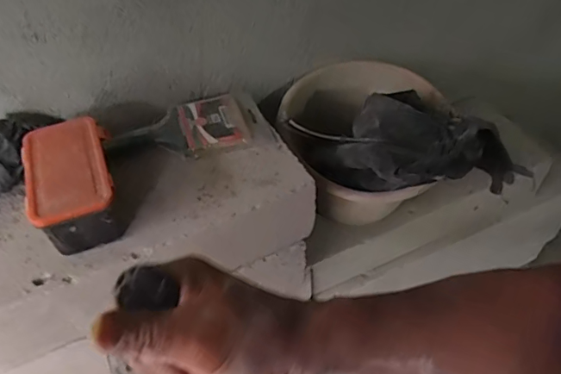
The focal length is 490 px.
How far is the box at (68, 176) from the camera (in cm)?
52.6
